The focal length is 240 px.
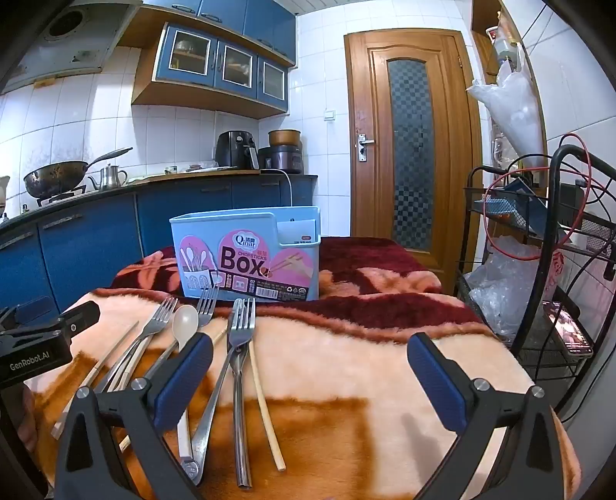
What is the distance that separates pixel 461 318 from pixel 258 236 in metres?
0.244

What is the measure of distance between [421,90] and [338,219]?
3.551 feet

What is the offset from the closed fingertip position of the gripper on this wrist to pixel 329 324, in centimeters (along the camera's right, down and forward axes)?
(1.9, 2.0, 9.8)

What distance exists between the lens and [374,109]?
117.7 centimetres

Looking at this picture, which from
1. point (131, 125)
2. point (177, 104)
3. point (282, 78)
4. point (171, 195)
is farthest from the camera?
point (282, 78)

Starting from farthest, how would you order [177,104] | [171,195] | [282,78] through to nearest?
[282,78] > [177,104] > [171,195]

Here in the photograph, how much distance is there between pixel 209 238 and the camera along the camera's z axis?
10.11 inches

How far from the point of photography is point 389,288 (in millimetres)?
322

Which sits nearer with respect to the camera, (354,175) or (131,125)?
(131,125)

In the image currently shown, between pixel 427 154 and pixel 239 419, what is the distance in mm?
1502

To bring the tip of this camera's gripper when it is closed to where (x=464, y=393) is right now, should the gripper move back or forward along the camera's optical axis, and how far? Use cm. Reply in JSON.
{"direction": "back", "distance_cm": 7.2}

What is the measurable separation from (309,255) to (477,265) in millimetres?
1441

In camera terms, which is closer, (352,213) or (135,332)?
(135,332)

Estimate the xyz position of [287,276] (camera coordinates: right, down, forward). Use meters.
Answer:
(-0.025, 0.010, 0.271)

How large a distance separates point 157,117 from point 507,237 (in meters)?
1.619

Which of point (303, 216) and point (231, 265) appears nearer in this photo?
point (231, 265)

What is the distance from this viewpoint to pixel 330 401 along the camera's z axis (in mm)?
139

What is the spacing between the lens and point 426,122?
3.585 feet

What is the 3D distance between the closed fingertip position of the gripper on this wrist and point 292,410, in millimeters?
57

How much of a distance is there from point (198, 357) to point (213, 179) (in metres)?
0.977

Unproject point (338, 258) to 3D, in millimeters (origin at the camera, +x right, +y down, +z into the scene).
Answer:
(53, -16, 421)

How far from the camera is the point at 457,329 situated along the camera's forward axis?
0.201 m

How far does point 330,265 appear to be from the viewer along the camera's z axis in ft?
1.274

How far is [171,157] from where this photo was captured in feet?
3.669

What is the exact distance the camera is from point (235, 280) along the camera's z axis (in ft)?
0.892

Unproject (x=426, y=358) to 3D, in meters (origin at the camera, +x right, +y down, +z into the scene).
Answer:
(0.049, 0.038, 0.085)

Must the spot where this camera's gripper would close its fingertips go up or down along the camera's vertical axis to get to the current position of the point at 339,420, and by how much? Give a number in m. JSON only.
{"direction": "down", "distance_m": 0.058}
